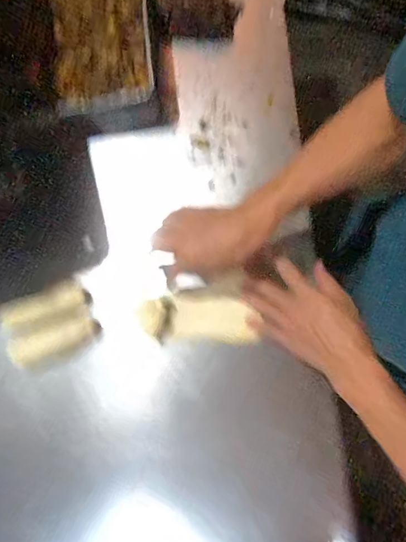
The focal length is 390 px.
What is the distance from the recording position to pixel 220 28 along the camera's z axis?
578mm

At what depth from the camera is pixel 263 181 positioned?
53.7 cm

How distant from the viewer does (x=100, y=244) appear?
1.831ft

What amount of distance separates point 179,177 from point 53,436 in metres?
0.380

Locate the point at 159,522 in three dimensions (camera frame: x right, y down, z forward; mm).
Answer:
(-50, 302, 503)

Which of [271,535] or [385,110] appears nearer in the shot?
[385,110]

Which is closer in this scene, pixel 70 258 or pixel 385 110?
pixel 385 110

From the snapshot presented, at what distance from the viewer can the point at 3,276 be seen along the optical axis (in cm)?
51.4

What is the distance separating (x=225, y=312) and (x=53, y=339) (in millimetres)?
218

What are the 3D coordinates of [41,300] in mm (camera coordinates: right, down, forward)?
(-207, 36, 523)

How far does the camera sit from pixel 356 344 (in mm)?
398

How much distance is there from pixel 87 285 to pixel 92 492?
256mm

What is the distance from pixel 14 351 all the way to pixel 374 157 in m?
0.465

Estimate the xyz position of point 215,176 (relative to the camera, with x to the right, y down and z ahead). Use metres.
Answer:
(0.019, -0.140, 0.557)

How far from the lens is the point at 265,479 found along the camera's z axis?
0.505m

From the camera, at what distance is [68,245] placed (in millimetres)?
546

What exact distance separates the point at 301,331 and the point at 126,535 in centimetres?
32.4

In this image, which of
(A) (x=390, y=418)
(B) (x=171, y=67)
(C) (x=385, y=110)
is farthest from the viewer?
(B) (x=171, y=67)

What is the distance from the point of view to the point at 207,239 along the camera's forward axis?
0.436 meters

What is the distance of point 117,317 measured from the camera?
0.539 metres

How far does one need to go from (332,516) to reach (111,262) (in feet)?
1.397

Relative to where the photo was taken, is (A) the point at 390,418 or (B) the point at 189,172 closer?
(A) the point at 390,418

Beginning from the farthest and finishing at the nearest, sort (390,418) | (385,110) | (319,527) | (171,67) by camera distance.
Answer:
(171,67)
(319,527)
(390,418)
(385,110)
